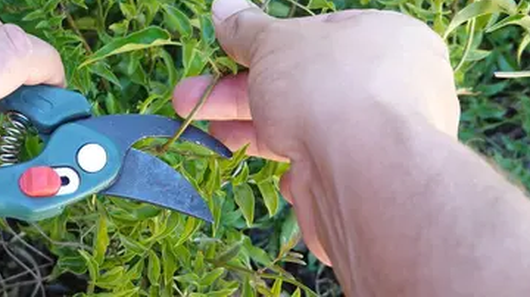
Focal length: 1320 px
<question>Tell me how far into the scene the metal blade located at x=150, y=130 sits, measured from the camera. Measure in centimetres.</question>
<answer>63.0</answer>
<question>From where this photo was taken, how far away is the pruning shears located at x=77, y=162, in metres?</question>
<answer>0.604</answer>
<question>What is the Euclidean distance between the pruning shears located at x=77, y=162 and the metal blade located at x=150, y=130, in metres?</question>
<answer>0.045</answer>
